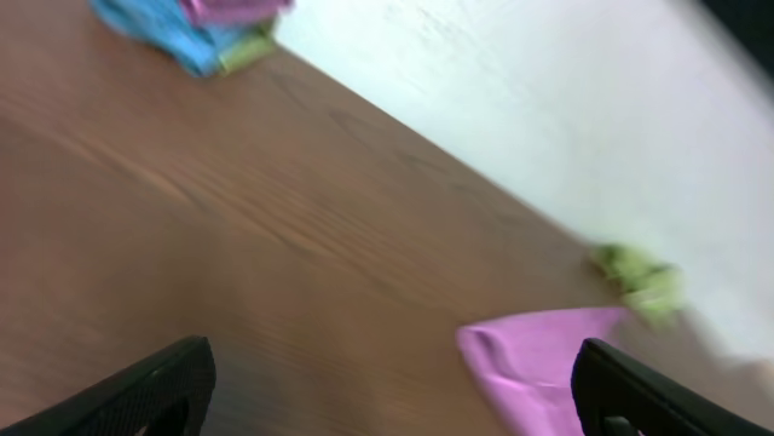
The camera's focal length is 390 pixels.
forward reach from the fingertips to the cloth at (520, 349) ... 9.5 inches.
required lateral move for the cloth at (520, 349) ... Right.
